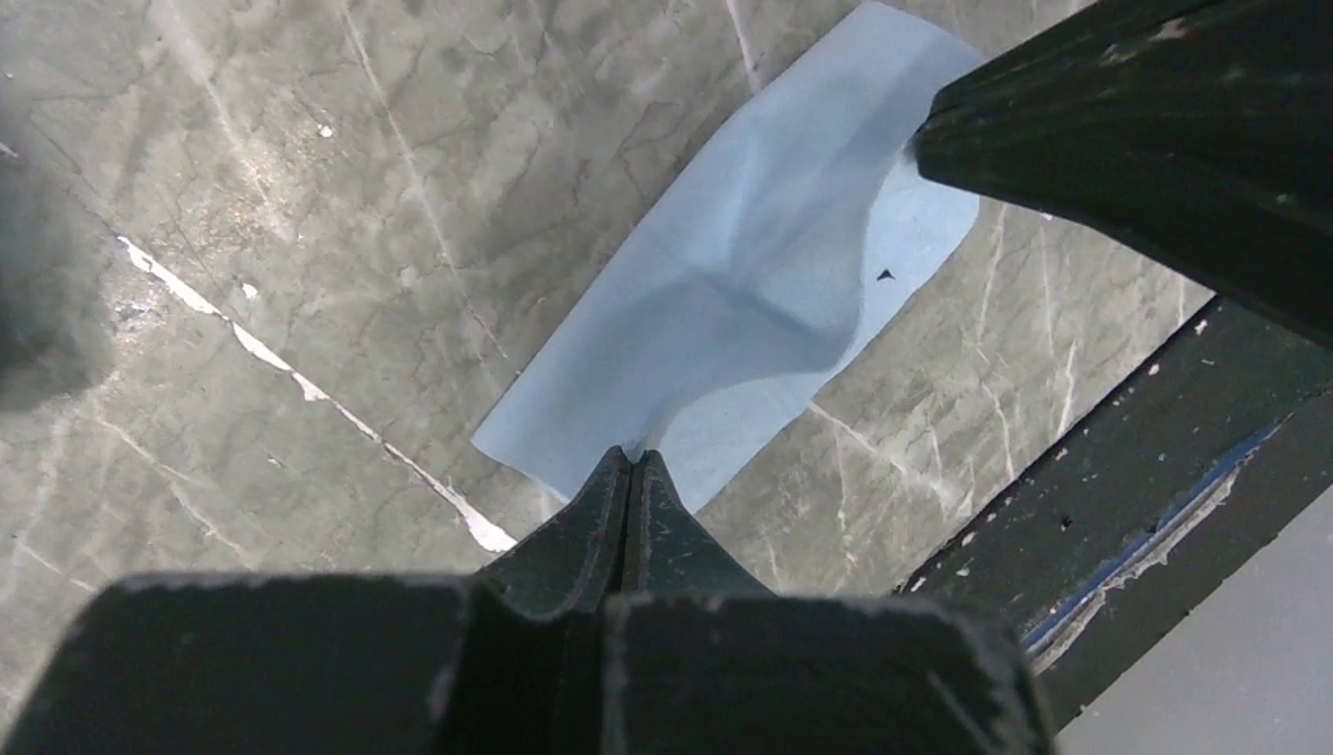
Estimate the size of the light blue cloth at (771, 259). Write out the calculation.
Physical size ~ 14.8 cm
Opposite edges: (554, 490), (970, 48)
Size in pixels = sqrt((970 - 554)**2 + (490 - 48)**2) = 607 px
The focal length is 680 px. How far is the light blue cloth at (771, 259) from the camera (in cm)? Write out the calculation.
Distance = focal length * physical size / size in pixels = 680 * 14.8 / 607 = 16.6 cm
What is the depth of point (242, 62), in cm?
12.7
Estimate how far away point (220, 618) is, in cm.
3.3
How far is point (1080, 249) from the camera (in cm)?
19.8
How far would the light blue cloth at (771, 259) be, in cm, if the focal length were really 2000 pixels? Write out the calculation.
Distance = focal length * physical size / size in pixels = 2000 * 14.8 / 607 = 48.8 cm
